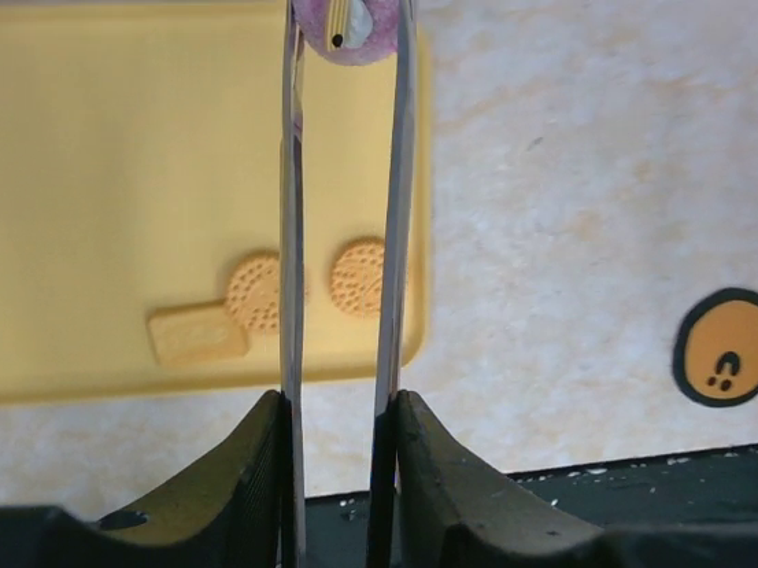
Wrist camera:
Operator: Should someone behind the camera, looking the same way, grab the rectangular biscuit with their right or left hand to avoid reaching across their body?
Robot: left
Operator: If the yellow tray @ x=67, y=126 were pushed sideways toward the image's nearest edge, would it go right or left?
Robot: left
